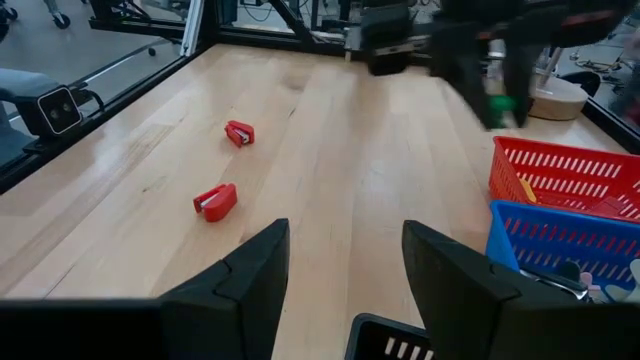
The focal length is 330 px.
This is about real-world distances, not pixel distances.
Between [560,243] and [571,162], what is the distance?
5.28 inches

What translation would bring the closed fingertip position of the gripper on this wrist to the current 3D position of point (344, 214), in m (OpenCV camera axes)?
(0.015, 0.015, 0.201)

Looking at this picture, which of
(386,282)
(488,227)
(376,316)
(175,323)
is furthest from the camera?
(488,227)

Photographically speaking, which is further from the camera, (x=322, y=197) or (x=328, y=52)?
(x=328, y=52)

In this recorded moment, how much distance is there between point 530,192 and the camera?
285mm

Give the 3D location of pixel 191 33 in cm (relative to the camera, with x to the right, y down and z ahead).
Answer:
(-25.2, -29.0, 64.0)

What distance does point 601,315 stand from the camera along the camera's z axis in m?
0.040

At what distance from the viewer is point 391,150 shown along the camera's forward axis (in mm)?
409

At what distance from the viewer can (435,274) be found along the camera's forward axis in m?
0.082

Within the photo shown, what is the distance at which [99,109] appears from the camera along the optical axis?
42.2 centimetres

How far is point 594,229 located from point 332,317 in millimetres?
212

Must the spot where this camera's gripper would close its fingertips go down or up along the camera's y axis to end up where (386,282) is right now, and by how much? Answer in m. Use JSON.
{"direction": "down", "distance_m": 0.062}

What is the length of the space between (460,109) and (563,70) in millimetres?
277

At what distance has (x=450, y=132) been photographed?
0.460 m

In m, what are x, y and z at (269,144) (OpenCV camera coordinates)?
(-0.060, -0.043, 0.401)

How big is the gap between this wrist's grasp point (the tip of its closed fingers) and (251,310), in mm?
51

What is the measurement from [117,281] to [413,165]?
12.42 inches

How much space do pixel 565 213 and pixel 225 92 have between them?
46.0 cm

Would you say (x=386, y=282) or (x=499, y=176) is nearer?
(x=386, y=282)

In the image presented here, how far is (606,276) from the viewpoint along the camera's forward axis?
0.263 metres

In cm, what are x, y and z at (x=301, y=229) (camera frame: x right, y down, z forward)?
(-1.5, 4.5, 29.1)

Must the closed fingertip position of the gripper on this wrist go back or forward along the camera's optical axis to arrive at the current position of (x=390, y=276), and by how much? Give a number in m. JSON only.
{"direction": "forward", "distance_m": 0.148}

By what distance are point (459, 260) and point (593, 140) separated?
1.818ft

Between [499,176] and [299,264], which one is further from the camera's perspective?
[499,176]

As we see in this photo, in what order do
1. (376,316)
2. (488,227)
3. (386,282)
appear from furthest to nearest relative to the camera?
(488,227), (386,282), (376,316)

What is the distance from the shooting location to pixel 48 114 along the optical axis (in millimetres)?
340

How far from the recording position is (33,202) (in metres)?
0.293
